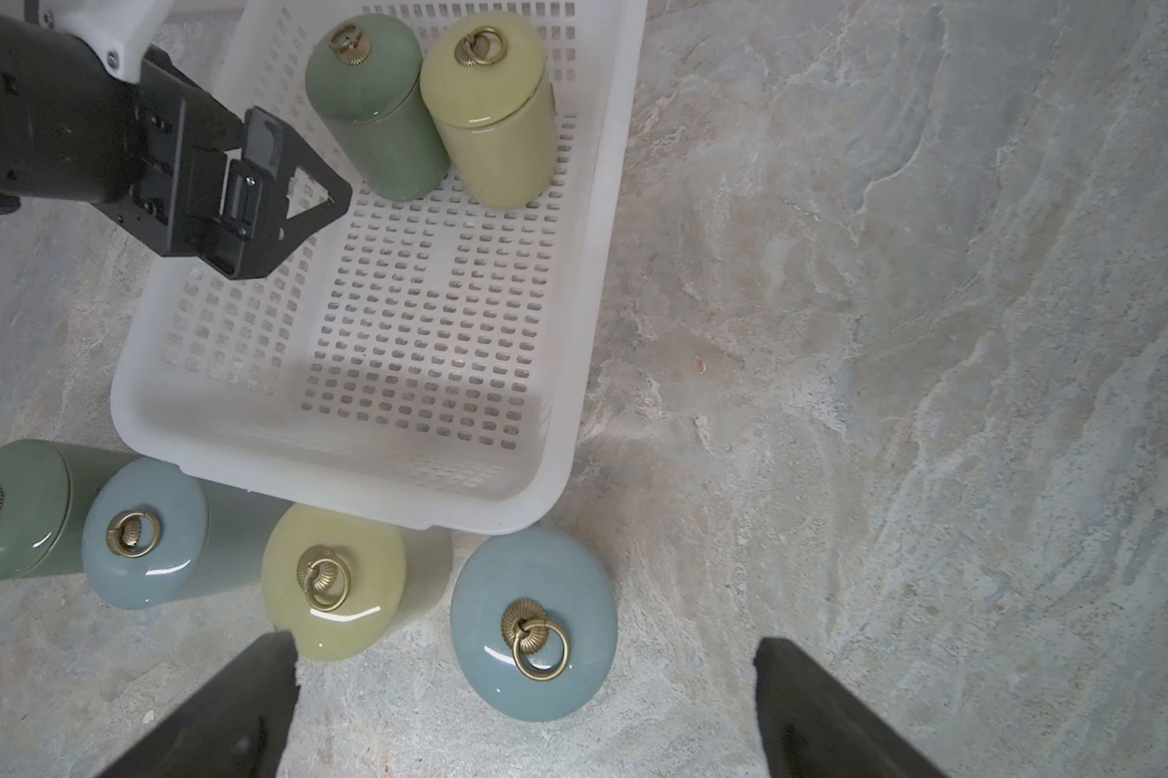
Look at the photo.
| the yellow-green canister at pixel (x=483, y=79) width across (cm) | 7.6 |
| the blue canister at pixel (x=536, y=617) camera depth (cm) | 21.5 |
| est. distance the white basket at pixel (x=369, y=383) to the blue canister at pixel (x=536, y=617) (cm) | 21.5 |
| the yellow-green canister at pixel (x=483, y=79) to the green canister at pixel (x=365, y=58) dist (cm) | 8.3 |
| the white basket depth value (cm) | 36.4 |
